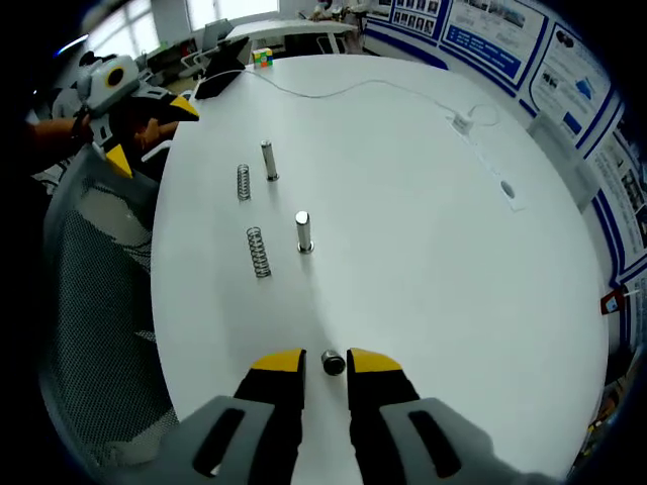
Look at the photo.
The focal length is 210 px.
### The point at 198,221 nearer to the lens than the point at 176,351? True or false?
False

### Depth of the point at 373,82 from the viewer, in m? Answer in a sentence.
In camera coordinates, the point at 373,82 has a depth of 0.406 metres.

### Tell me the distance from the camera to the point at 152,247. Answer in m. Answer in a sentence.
The camera's distance to the point at 152,247 comes out to 0.214 metres.

